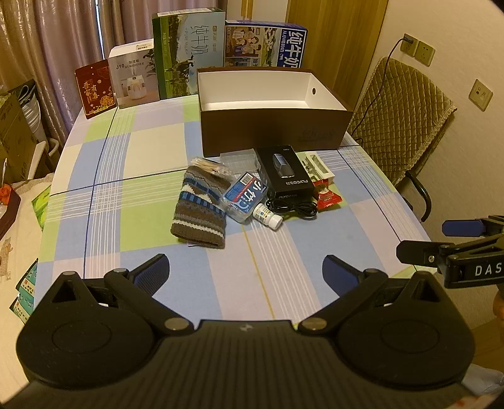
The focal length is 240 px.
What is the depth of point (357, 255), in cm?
37.8
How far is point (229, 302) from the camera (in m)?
0.319
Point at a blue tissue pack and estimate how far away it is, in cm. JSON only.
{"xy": [244, 197], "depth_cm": 40.0}
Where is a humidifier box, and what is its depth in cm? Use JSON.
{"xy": [134, 75], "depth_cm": 55.4}
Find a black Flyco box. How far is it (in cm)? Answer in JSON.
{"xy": [285, 173], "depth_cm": 43.1}
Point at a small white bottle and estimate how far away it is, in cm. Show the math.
Pixel: (268, 216)
Edges: (254, 208), (280, 226)
Span in pixels = sqrt((280 - 254)^2 + (226 - 208)^2) = 32 px
Actual span: about 5.3 cm
Distance = focal length * actual span / span in pixels = 240 * 5.3 / 32 = 39.8 cm
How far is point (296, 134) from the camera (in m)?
0.498
